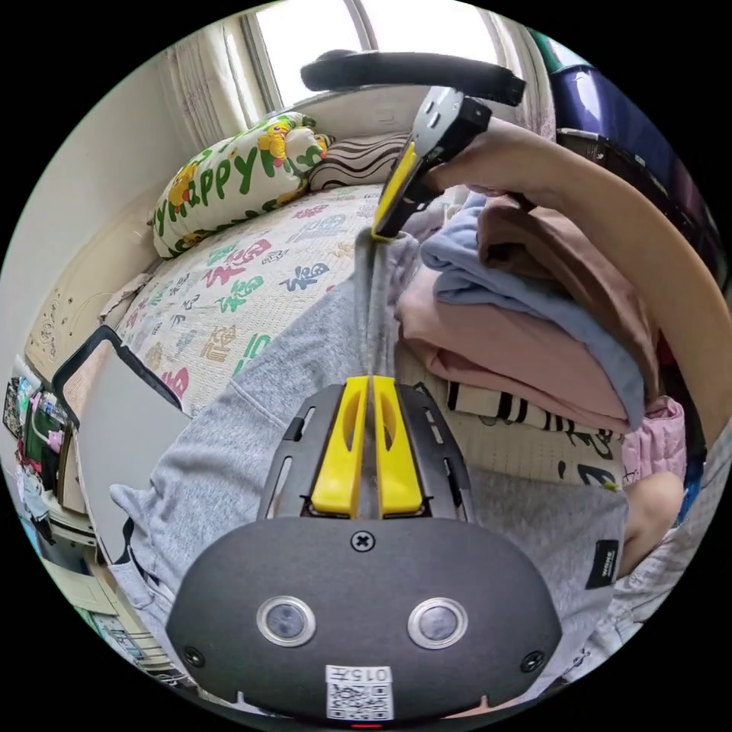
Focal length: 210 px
Which one is closer to the lens, the surface at (248, 201) or the surface at (481, 458), in this image?
1: the surface at (481, 458)
2: the surface at (248, 201)
1
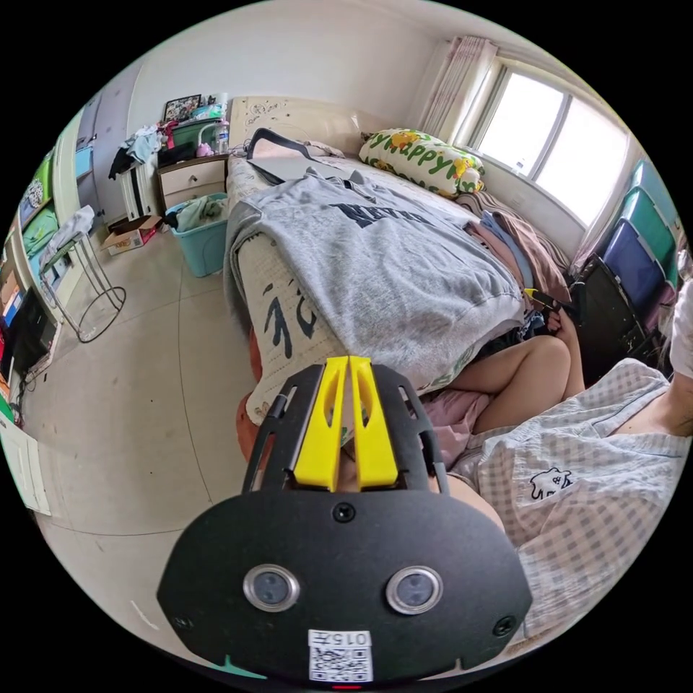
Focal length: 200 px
Which one is closer to the lens, the surface at (201, 332) or the surface at (288, 297), in this image?
1: the surface at (288, 297)
2: the surface at (201, 332)
1
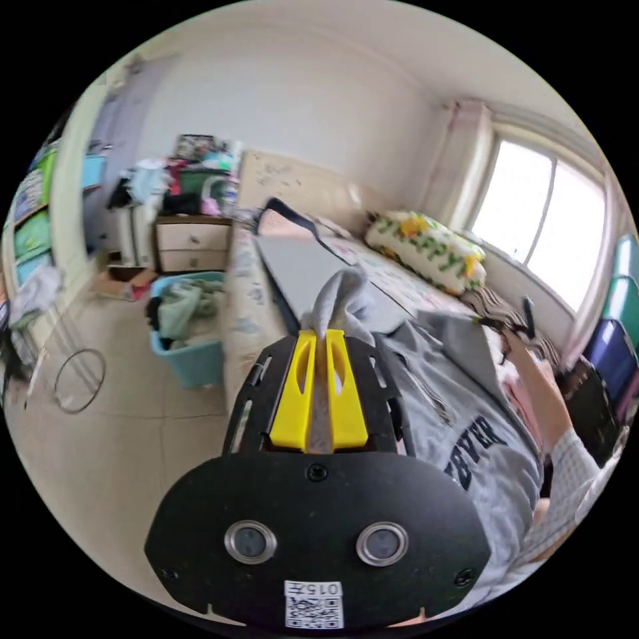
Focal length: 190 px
Which one is closer to the lens, the surface at (234, 342) or the surface at (380, 277), in this image?
1: the surface at (234, 342)
2: the surface at (380, 277)
1
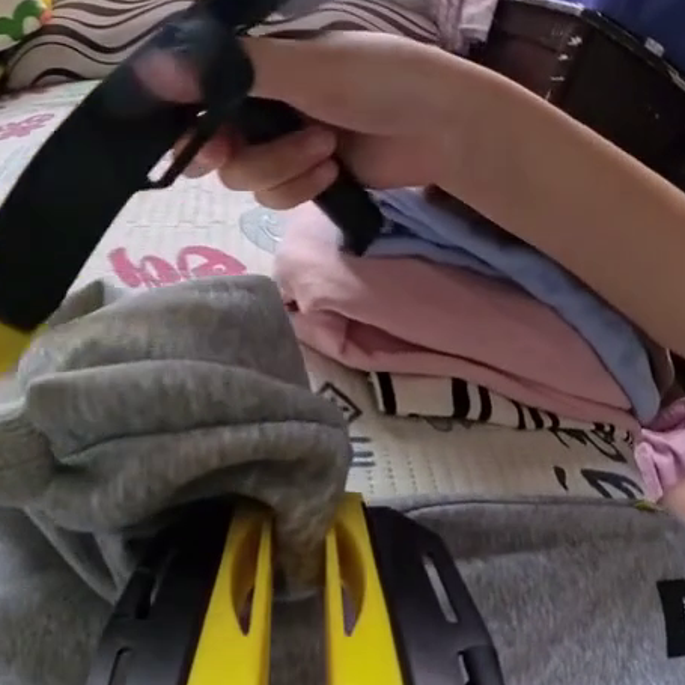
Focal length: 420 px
Which one is closer to the lens, the surface at (17, 607) or the surface at (608, 328), in this image?
1: the surface at (17, 607)
2: the surface at (608, 328)
1
